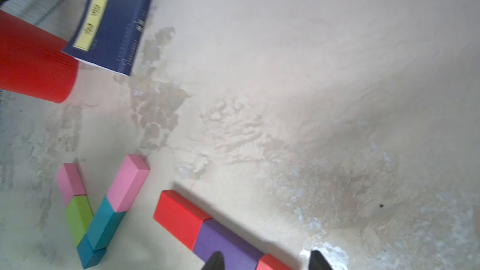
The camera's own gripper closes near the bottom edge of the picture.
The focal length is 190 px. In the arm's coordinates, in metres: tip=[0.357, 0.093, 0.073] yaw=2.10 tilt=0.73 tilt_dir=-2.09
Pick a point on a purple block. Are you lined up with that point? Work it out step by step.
Purple block: at (216, 238)
Spot straight below the gripper: (299, 237)
Error right in the image ≈ -0.070 m
Error up in the image ≈ -0.004 m
Image right, in the arm's axes = (cos(yaw), sin(yaw)) = (cos(2.10), sin(2.10)) = (-0.505, 0.863)
Image up, in the arm's axes = (-sin(yaw), cos(yaw)) = (-0.863, -0.505)
Move = error right * image right + error up * image up = -0.070 * (-0.505, 0.863) + (-0.004) * (-0.863, -0.505) = (0.039, -0.058) m
Goal = tip + move = (0.357, 0.093) + (0.039, -0.058) = (0.396, 0.035) m
Distance to move = sqrt(0.039^2 + (-0.058)^2) = 0.070 m
Lined up (within 0.02 m)? 0.070 >= 0.02, so no
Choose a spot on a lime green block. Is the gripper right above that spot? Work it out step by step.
Lime green block: at (79, 216)
Spot straight below the gripper: (299, 237)
Error right in the image ≈ -0.303 m
Error up in the image ≈ -0.001 m
Image right, in the arm's axes = (cos(yaw), sin(yaw)) = (cos(2.10), sin(2.10)) = (-0.505, 0.863)
Image up, in the arm's axes = (-sin(yaw), cos(yaw)) = (-0.863, -0.505)
Move = error right * image right + error up * image up = -0.303 * (-0.505, 0.863) + (-0.001) * (-0.863, -0.505) = (0.154, -0.261) m
Goal = tip + move = (0.357, 0.093) + (0.154, -0.261) = (0.511, -0.168) m
Distance to move = sqrt(0.154^2 + (-0.261)^2) = 0.303 m
Lined up (within 0.02 m)? 0.303 >= 0.02, so no
